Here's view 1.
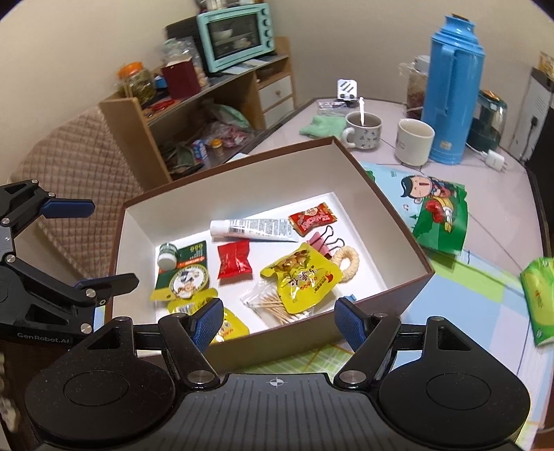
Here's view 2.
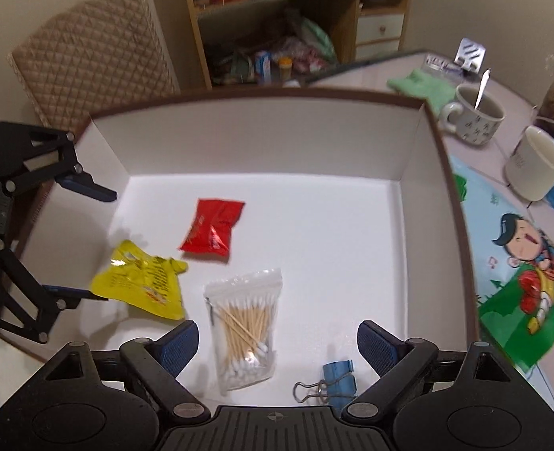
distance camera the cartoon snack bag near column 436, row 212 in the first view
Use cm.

approximately 32.6 centimetres

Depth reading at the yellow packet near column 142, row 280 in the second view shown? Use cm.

approximately 23.8 centimetres

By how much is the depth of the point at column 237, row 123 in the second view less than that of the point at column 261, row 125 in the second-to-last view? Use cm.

95.4 centimetres

